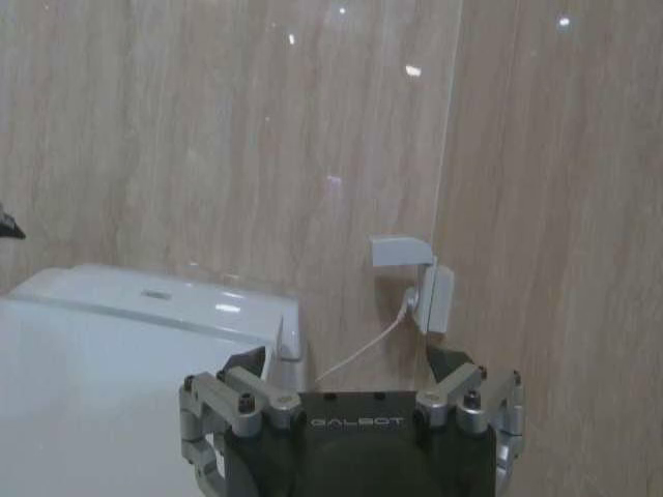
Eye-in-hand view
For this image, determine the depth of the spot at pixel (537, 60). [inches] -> approximately 18.9 inches
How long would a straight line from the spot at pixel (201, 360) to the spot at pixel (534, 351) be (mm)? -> approximately 402 millimetres
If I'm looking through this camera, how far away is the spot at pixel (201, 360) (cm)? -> approximately 38.9 centimetres
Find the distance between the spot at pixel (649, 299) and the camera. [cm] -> approximately 28.0 centimetres
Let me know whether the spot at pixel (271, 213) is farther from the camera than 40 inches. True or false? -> false
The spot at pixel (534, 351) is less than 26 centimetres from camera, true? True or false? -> false
